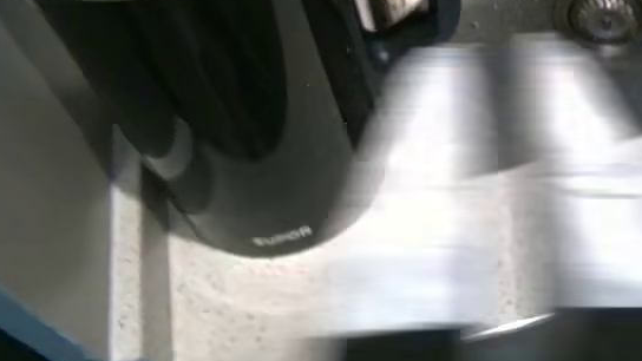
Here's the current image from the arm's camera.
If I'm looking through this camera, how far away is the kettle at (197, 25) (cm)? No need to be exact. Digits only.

31

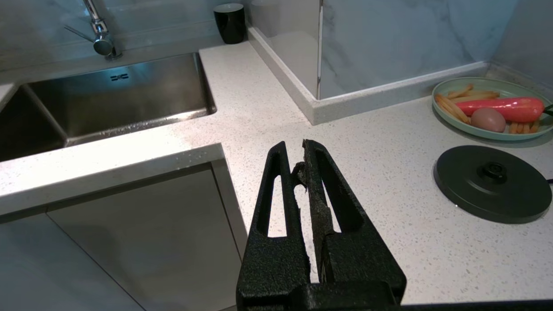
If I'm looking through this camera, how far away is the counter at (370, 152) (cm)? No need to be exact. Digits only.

48

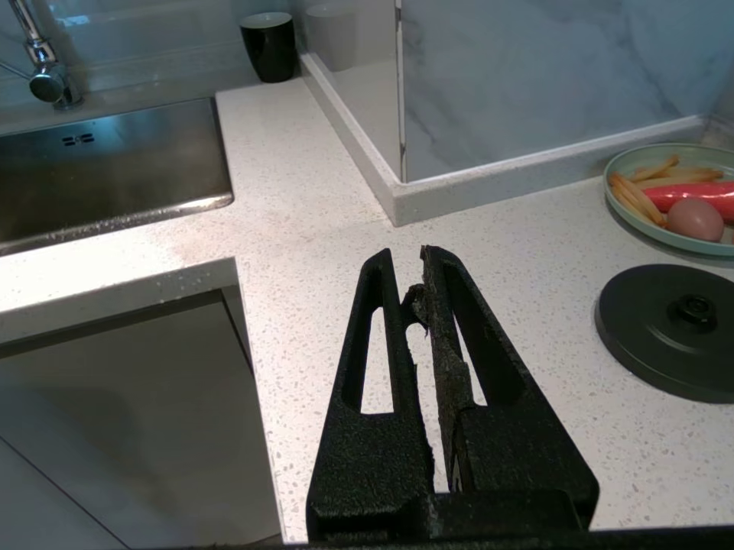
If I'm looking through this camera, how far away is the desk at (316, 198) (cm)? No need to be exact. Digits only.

60

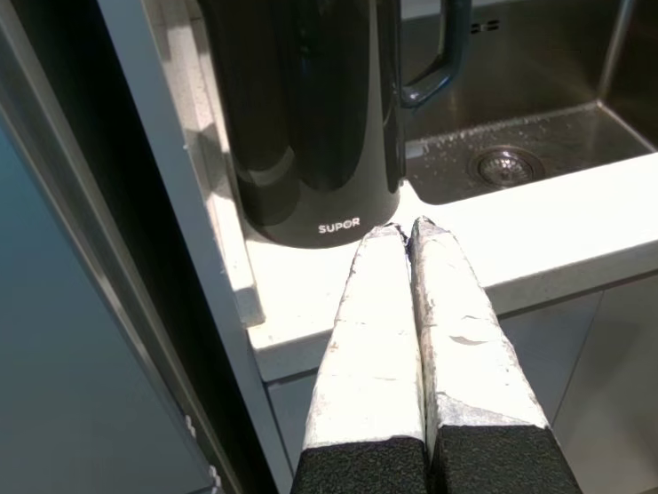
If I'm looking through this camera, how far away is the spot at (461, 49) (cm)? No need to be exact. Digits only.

46

